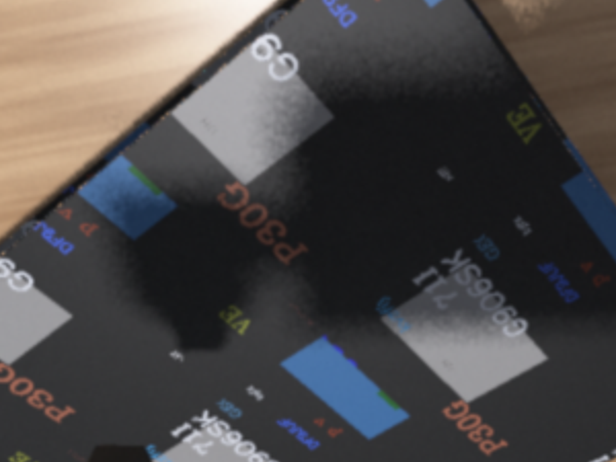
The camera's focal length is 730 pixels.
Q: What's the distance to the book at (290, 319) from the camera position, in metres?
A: It's about 0.155 metres away.
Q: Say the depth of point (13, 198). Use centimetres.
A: Roughly 16.5 centimetres from the viewpoint.
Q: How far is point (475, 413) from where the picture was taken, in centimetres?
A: About 16.4 centimetres from the camera.
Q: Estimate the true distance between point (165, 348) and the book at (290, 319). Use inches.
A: Roughly 1.1 inches in a straight line.
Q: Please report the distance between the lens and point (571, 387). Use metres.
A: Estimated at 0.157 metres.
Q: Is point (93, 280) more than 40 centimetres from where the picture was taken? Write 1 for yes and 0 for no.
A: 0
